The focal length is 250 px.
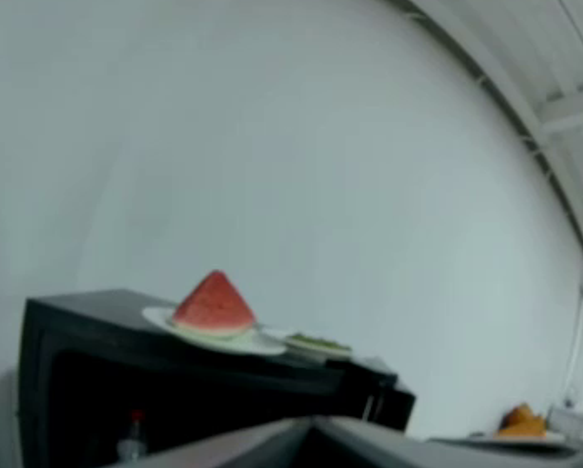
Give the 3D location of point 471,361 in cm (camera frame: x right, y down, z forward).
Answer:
(89.1, 58.6, 94.2)

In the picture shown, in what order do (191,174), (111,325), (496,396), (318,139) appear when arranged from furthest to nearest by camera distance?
1. (496,396)
2. (318,139)
3. (191,174)
4. (111,325)

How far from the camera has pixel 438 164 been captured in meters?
1.003

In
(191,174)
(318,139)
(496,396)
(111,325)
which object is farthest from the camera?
(496,396)

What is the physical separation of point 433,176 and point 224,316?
1.042 metres

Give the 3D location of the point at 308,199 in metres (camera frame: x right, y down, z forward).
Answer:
(0.048, -0.101, 0.746)

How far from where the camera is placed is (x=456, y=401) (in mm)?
879

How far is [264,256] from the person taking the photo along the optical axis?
2.197 ft

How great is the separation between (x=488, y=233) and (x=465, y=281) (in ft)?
1.118

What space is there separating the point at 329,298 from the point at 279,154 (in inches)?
17.49

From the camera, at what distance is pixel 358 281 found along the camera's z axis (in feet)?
2.505

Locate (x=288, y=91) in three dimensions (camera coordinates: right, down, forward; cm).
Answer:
(-1.4, -45.7, 78.6)

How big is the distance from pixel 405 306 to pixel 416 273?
0.136m

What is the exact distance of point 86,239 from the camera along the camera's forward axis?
51.2 cm

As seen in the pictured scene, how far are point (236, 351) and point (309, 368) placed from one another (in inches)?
3.39

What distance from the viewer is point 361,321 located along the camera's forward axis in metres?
0.748

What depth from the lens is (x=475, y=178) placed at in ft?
3.634

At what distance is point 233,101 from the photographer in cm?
71.2

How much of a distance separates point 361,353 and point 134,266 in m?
0.706

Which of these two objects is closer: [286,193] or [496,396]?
[286,193]

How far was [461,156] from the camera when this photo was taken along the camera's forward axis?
1.088 meters

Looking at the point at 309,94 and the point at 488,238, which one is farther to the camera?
the point at 488,238

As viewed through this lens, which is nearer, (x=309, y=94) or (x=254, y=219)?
(x=254, y=219)
